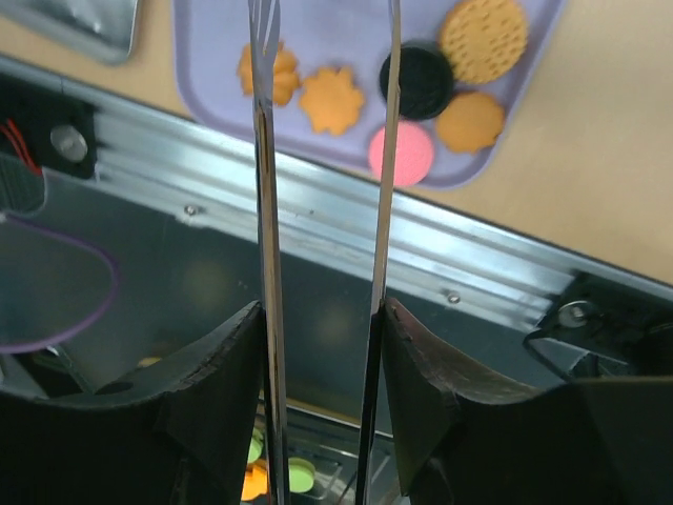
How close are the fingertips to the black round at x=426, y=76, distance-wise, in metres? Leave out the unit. 0.167
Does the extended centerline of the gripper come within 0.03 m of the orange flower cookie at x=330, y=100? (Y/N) Y
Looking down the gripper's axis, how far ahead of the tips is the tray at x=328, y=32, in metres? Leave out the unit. 0.190
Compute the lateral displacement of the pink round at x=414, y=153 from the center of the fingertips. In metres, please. 0.057 to the right
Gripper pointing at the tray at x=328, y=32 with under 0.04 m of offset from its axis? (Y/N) Y
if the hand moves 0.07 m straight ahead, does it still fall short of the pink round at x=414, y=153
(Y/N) Y
